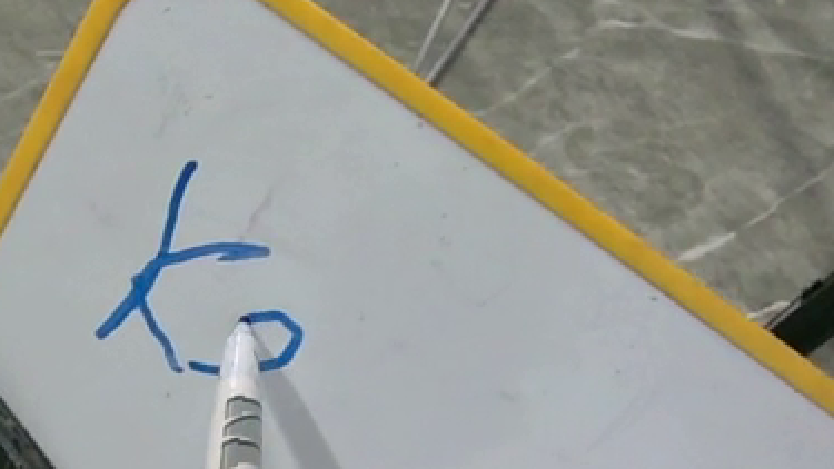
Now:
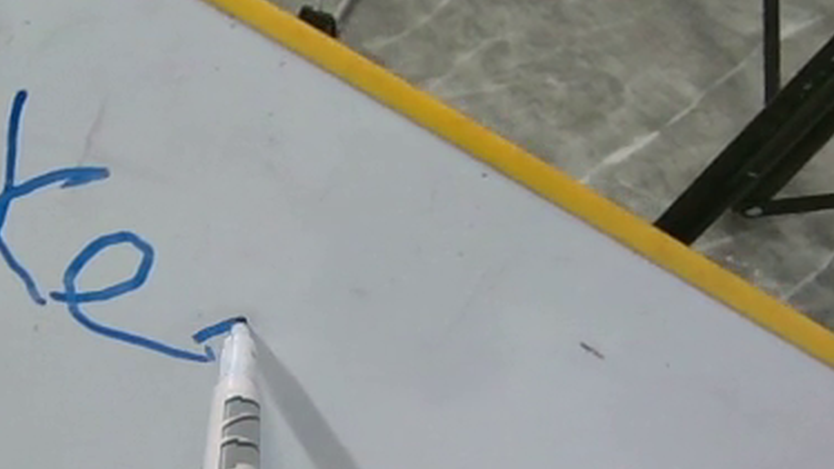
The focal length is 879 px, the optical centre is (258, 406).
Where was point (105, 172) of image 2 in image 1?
[266, 251]
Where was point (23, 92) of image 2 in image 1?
[193, 163]
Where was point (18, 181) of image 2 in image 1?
[174, 248]
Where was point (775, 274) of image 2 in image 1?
out of view
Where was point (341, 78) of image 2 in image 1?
[525, 190]
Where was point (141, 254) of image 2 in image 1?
[289, 334]
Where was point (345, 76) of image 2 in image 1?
[531, 188]
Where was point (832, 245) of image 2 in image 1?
out of view
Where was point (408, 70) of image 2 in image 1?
hidden
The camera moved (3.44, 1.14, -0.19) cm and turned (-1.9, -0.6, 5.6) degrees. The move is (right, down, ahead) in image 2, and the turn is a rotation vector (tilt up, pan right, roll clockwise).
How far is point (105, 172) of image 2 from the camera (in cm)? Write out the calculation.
Match in image 1: (266, 251)
Lens distortion: small
Corrected for the turn = (266, 251) rotated by (1.9, 0.6, -5.6) degrees = (259, 220)
Shift in x = 259 − 105 = 154 px
Pixels from centre = 259 − 258 = 1 px
Depth = (focal length × move right − pixels from centre × move ahead) / shift = (879 × 3.44 − 1 × (-0.19)) / 154 = (3023.76 − (-0.19)) / 154 = 3023.95 / 154 = 19.6 cm
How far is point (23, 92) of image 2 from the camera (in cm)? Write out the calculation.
Match in image 1: (193, 163)
Lens distortion: small
Corrected for the turn = (193, 163) rotated by (1.9, 0.6, -5.6) degrees = (177, 139)
Shift in x = 177 − 23 = 154 px
Pixels from centre = 177 − 258 = -81 px
Depth = (focal length × move right − pixels from centre × move ahead) / shift = (879 × 3.44 − (-81) × (-0.19)) / 154 = (3023.76 − 15.39) / 154 = 3008.37 / 154 = 19.5 cm
